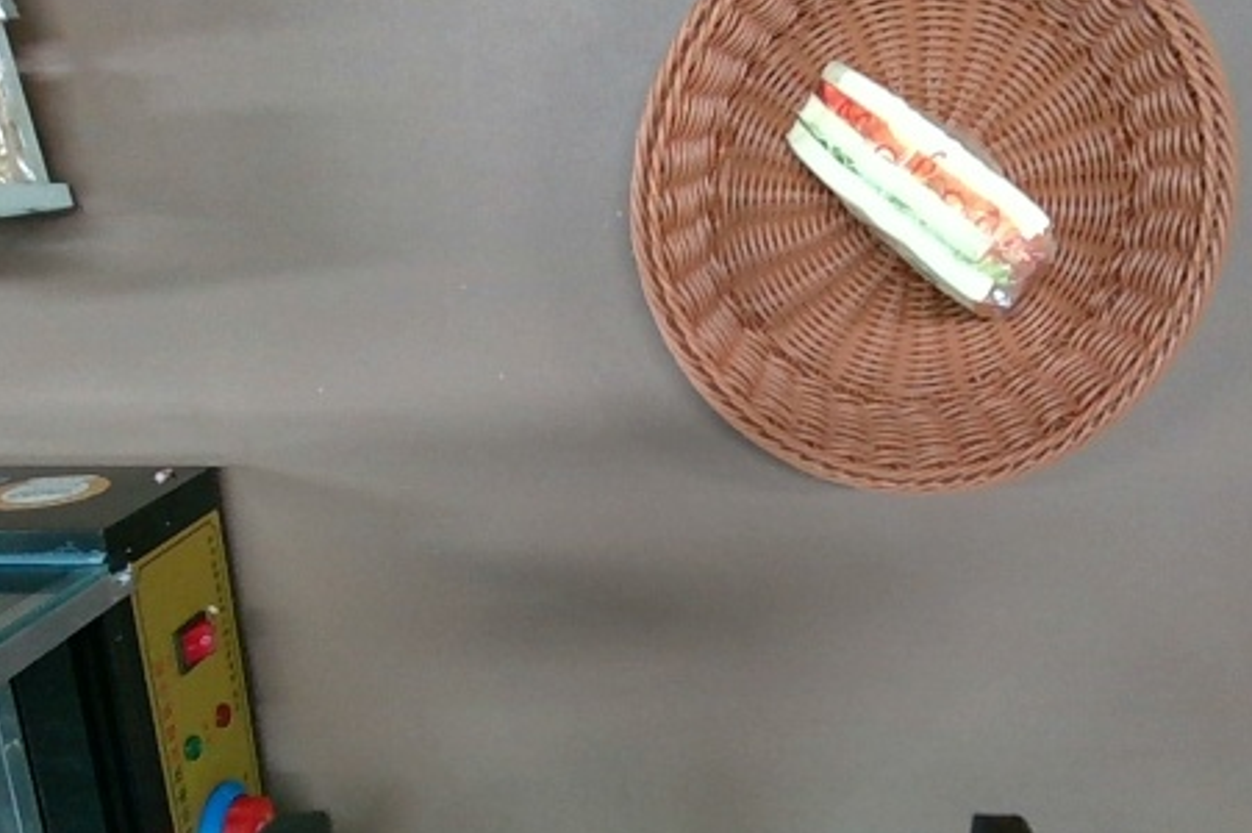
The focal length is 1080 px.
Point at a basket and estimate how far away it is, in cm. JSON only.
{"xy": [706, 306], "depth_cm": 56.4}
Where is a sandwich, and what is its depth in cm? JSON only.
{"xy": [923, 187], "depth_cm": 48.4}
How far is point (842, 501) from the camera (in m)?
0.63
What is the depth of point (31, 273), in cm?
59.5
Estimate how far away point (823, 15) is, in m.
0.54
